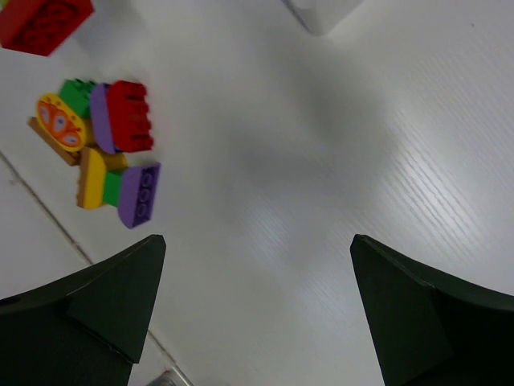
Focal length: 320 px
Prompt: If the image were rotated a full 360 degrees, which side would the green brick located at (75, 92) be on, left or right?
Response: left

Prompt: If the purple brick located at (140, 180) were shoved to the right across the picture, would it head toward the edge or the middle?
Response: the middle

